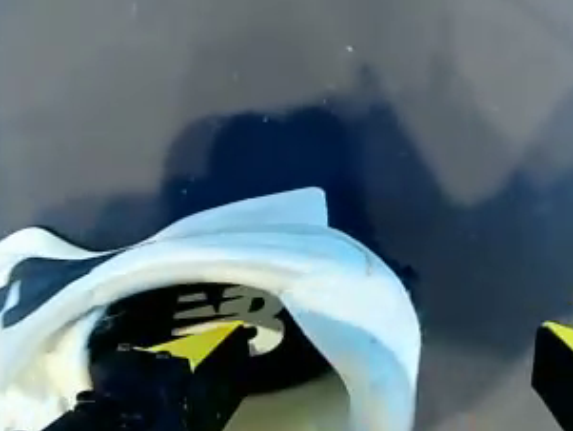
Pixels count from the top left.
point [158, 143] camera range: 18.9 cm.
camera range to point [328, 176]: 18.9 cm.
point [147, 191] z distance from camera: 19.1 cm.
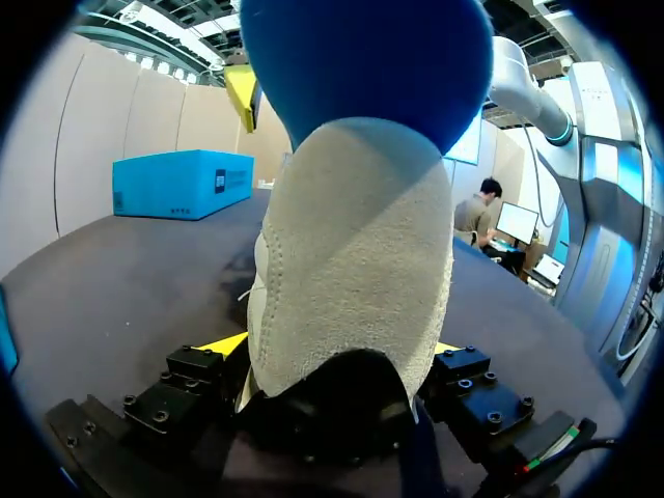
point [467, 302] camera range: 21.9 cm.
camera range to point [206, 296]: 17.0 cm.
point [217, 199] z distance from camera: 45.0 cm.
